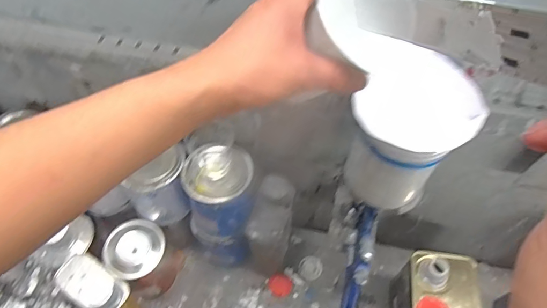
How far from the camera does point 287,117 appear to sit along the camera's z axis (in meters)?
0.606

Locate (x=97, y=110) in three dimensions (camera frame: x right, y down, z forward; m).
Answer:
(-0.101, -0.025, 0.237)

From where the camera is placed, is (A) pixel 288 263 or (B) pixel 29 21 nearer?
(B) pixel 29 21

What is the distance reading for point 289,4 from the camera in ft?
0.936

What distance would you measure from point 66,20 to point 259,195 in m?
0.381

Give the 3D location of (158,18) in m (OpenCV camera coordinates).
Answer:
(-0.140, -0.164, 0.499)

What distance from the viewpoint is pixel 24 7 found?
536 mm

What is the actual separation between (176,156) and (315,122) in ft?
0.748

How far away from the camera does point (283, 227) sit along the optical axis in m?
0.683

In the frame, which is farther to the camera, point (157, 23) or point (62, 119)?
point (157, 23)

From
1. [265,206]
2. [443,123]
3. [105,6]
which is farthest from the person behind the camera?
[265,206]

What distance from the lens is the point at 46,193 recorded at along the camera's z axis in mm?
229

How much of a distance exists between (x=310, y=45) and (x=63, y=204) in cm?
20.2

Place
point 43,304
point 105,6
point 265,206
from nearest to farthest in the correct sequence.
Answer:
point 105,6 < point 265,206 < point 43,304

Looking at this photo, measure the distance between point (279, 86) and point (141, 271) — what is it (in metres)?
0.522

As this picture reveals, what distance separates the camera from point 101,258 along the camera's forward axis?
69.1 cm

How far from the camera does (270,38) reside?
27.5 cm

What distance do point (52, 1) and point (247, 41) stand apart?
37.6 centimetres

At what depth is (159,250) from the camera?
2.269ft

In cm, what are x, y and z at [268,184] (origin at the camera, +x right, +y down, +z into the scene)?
(-0.9, 5.3, 70.4)

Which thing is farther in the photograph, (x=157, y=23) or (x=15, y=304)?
(x=15, y=304)

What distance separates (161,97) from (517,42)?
0.615 ft

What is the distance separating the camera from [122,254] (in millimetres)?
693
